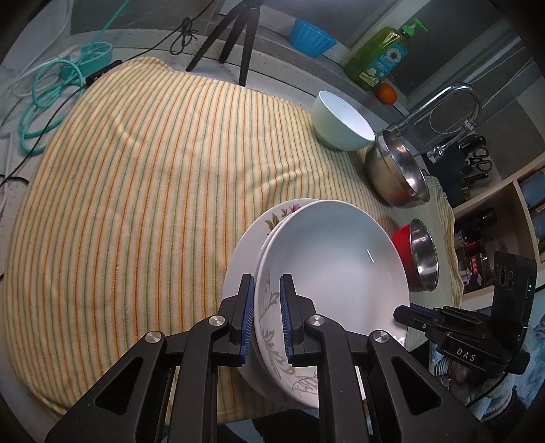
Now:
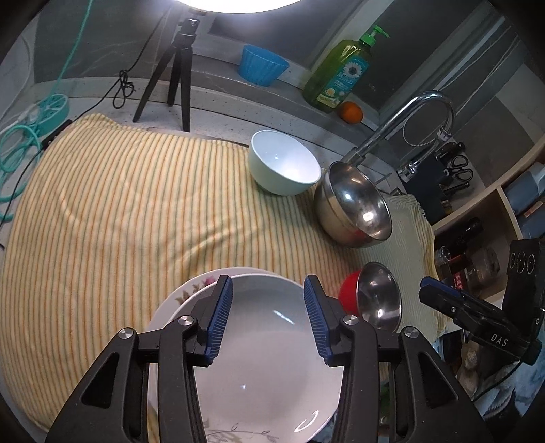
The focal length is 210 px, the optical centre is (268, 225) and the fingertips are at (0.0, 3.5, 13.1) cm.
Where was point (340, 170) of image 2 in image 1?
[387, 138]
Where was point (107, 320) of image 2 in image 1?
[172, 250]
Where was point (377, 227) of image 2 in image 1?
[417, 191]
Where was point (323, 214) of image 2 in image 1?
[375, 172]
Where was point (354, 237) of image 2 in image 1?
[402, 194]
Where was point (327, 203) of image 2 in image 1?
[383, 162]
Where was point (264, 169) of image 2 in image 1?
[332, 121]
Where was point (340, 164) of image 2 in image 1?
[387, 132]
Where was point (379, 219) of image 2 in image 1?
[418, 186]
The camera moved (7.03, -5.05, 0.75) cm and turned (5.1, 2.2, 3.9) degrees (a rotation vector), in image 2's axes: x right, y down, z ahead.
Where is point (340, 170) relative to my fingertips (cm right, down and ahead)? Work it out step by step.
Same point in image 1: (387, 138)
Lens distortion: too large to triangulate
Depth ≈ 31.3 cm
Right of the camera ≈ 11.5 cm
Down from the camera ≈ -8.7 cm
From the fingertips = (right, down, depth) - fingertips = (11.5, -8.7, 31.3) - (0.0, 3.5, 13.1) = (11.5, -12.2, 18.2) cm
Between the fingers? no
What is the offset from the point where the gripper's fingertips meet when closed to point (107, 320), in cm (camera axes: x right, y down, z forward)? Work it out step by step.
Same point in image 1: (172, 250)
Lens distortion: too large to triangulate
Depth ≈ 13.4 cm
Right of the camera ≈ -14.8 cm
Down from the camera ≈ 8.7 cm
From the fingertips = (right, down, depth) - fingertips = (-14.8, 8.7, 13.4) - (0.0, 3.5, 13.1) = (-14.8, 5.2, 0.3) cm
Between the fingers? no
